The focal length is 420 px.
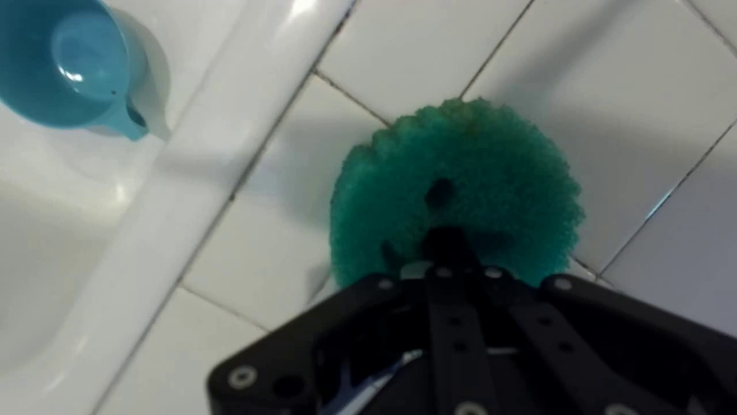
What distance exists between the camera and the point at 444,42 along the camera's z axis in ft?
0.557

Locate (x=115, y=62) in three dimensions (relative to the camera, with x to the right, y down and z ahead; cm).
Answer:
(-19.3, -11.1, 32.1)

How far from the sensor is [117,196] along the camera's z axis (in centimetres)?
35.3

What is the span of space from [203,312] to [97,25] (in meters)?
0.250

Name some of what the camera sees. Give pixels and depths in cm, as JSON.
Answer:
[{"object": "sink", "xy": [213, 144], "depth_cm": 17.3}, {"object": "green sponge", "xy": [489, 155], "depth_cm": 14.6}]

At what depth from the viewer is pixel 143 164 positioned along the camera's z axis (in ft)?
1.145

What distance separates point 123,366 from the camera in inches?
7.83

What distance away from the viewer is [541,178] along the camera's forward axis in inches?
5.89

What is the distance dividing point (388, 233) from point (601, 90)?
4.40 inches

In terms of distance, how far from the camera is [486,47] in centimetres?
17.2

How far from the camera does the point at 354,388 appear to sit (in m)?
0.111

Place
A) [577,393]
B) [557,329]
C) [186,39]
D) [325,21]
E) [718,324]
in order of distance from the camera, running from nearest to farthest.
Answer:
[577,393], [557,329], [325,21], [718,324], [186,39]

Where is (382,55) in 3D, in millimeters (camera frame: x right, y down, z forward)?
(5, -61, 169)

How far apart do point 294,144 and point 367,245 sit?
0.178 feet

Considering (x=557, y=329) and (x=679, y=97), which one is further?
(x=679, y=97)

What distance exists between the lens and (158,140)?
1.135 feet

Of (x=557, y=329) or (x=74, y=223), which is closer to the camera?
(x=557, y=329)

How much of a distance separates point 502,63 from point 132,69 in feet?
0.833
